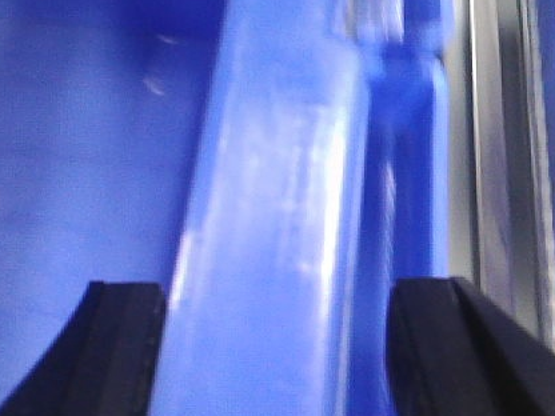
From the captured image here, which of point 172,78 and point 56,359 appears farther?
point 172,78

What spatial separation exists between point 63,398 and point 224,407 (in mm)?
33

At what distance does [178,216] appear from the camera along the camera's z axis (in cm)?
27.0

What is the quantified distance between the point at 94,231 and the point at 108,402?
7.20 inches

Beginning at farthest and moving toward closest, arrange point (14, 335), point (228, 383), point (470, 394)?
1. point (14, 335)
2. point (228, 383)
3. point (470, 394)

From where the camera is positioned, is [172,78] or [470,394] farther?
[172,78]

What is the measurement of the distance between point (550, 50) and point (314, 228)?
0.279m

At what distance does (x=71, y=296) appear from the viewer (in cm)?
25.8

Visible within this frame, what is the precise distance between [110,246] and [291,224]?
0.149 meters

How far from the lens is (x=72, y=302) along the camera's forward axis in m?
0.258

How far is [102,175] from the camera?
10.68 inches

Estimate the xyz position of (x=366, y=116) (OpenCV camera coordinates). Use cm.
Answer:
(2.0, -2.1, 15.1)

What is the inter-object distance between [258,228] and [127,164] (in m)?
0.156

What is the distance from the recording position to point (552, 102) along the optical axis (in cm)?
34.4

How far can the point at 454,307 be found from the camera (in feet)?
0.350

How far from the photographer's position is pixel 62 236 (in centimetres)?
26.5

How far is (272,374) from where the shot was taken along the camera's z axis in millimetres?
121

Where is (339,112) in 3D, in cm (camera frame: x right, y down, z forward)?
(1.3, -2.1, 14.3)

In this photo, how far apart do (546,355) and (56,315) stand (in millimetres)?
205

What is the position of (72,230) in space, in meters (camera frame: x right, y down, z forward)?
(-0.081, 0.009, 0.265)

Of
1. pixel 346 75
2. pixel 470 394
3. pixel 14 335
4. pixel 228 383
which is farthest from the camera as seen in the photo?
pixel 14 335

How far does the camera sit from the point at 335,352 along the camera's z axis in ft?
0.412
